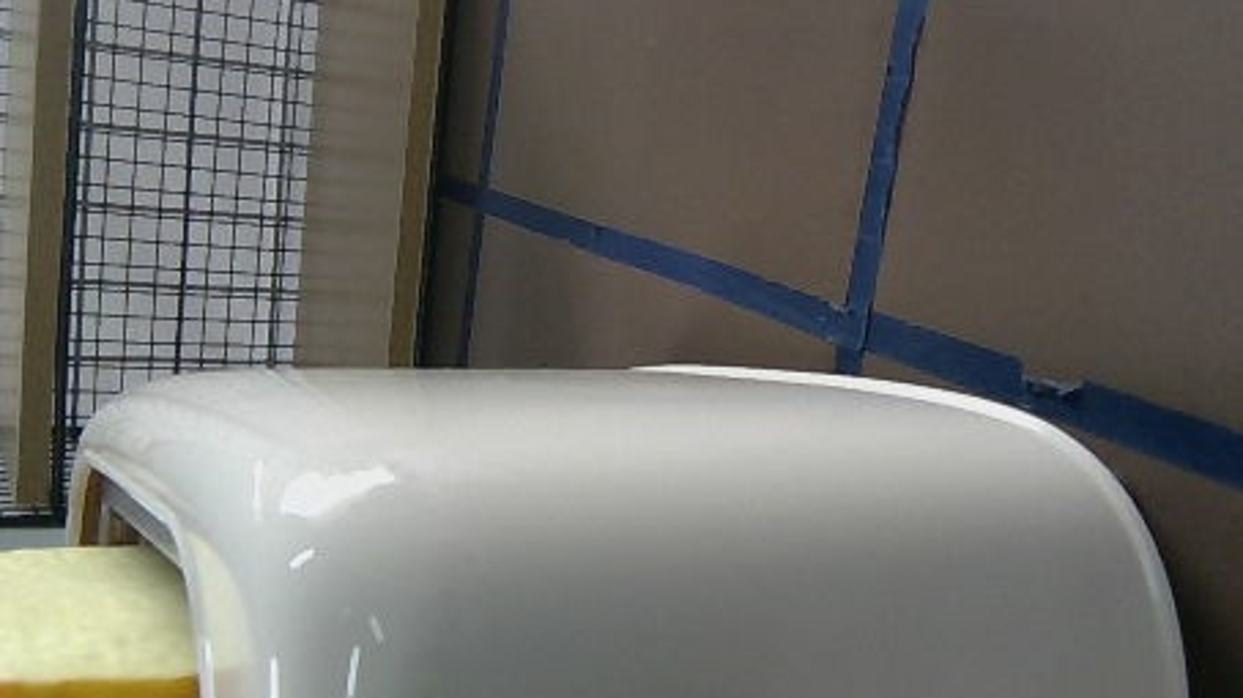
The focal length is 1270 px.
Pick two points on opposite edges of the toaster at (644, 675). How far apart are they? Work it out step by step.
Actual size ≈ 15.2 cm
Edges: (200, 687), (1180, 661)
Size in the image = √((1180 − 200)² + (687 − 661)²) = 980 px
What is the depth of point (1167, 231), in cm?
23.6
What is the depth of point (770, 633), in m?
0.176
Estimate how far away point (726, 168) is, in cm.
36.3
